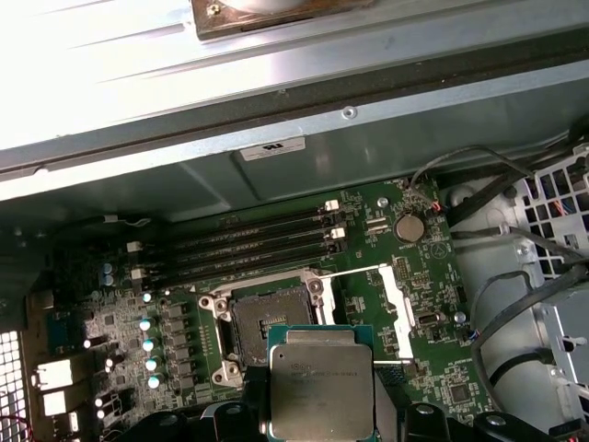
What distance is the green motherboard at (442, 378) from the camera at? Roughly 25.9 centimeters.
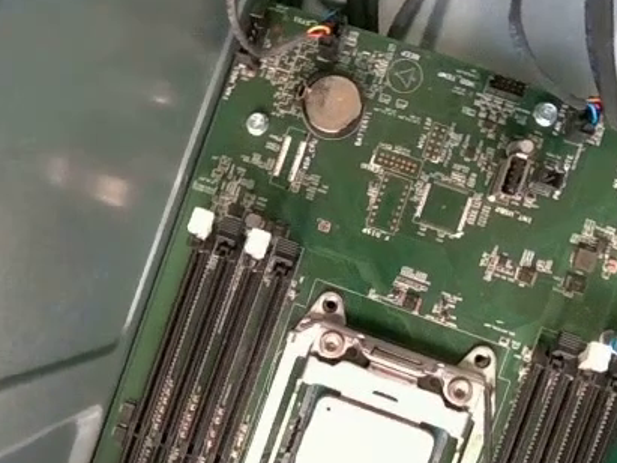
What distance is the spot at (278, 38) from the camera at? Roughly 21.7 centimeters.
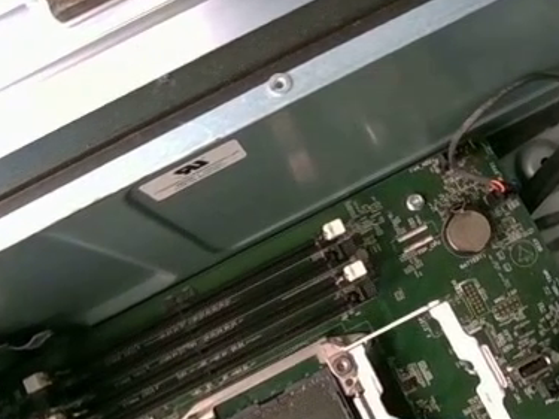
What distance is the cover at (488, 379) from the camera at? Roughly 24.7 centimeters.
